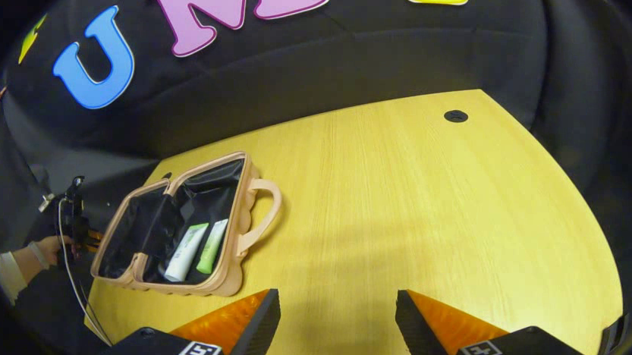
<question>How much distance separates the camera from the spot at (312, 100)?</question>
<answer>About 57.3 centimeters.</answer>
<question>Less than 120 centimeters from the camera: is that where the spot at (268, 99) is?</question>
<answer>Yes.</answer>
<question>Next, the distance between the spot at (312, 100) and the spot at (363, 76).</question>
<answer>About 14.3 centimeters.</answer>
